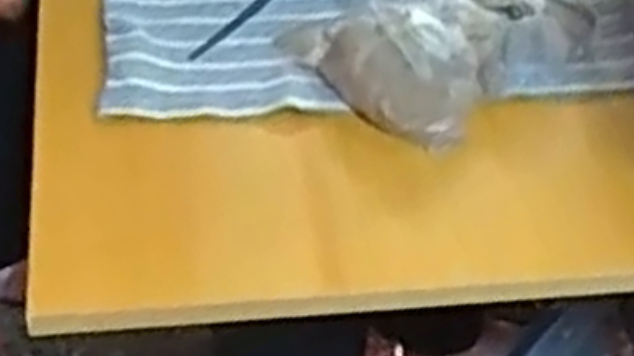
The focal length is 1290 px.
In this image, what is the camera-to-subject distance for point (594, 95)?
66.7 cm

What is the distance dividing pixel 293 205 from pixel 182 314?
0.10m

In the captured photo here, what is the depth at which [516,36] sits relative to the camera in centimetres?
66.8

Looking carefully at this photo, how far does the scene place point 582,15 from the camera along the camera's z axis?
70.2cm

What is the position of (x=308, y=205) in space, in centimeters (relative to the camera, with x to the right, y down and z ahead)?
(-0.4, 1.3, 59.9)

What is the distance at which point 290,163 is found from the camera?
1.990 feet

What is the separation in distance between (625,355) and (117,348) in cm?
48.1

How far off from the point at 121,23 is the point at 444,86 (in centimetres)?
18.0

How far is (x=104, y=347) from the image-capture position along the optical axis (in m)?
1.23

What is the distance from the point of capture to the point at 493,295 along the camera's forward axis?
55.4 cm

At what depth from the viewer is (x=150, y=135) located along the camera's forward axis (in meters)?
0.63

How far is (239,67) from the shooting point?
0.67 meters

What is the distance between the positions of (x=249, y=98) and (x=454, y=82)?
101 mm

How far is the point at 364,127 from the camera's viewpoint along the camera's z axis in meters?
0.63

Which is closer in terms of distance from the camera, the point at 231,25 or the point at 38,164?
the point at 38,164

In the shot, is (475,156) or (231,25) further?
(231,25)

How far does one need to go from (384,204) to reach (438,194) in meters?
0.03

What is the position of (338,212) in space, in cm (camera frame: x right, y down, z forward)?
(1.0, 1.6, 60.1)

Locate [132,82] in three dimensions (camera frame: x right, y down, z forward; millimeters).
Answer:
(-91, -47, 642)

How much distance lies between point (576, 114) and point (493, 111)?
1.94 inches
